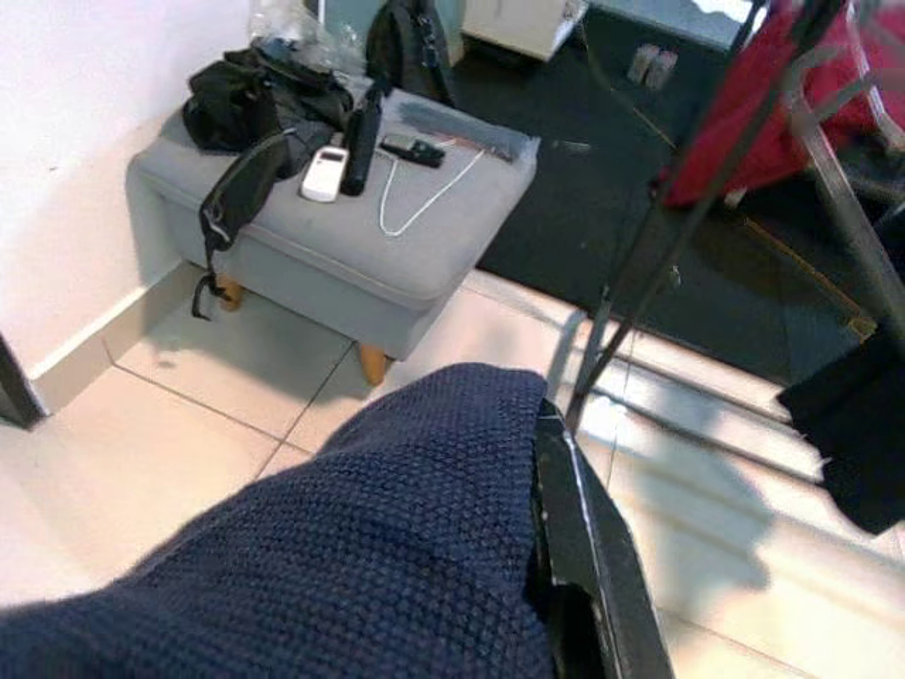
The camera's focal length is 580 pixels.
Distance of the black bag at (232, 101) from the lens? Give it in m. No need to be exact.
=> 0.87 m.
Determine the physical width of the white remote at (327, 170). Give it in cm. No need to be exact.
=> Probably around 6 cm.
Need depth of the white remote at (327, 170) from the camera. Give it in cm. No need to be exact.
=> The camera is 92 cm from the white remote at (327, 170).
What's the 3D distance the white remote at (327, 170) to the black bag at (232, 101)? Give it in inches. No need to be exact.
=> I'd say 7 in.
